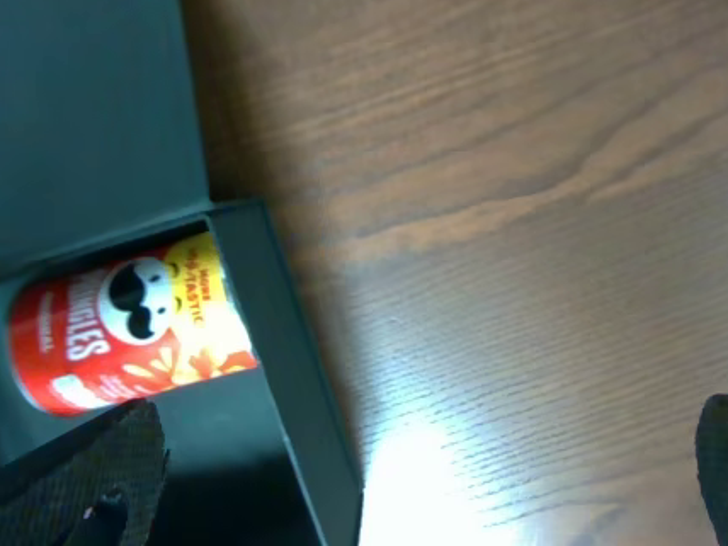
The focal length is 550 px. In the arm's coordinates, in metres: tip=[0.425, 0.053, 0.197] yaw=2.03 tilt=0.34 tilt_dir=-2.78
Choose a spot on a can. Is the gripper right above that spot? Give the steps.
Can: at (126, 330)
Where the gripper would land: (409, 267)
Error right in the image ≈ -0.119 m
Error up in the image ≈ -0.017 m
Image right, in the arm's axes = (cos(yaw), sin(yaw)) = (cos(2.03), sin(2.03)) = (-0.443, 0.896)
Image up, in the arm's axes = (-sin(yaw), cos(yaw)) = (-0.896, -0.443)
Move = error right · image right + error up · image up = -0.119 · (-0.443, 0.896) + (-0.017) · (-0.896, -0.443) = (0.068, -0.099) m
Target = tip + move = (0.425, 0.053) + (0.068, -0.099) = (0.493, -0.046) m
Distance to move = √(0.068² + (-0.099)²) = 0.120 m
Lined up (within 0.02 m)? 0.120 ≥ 0.02, so no
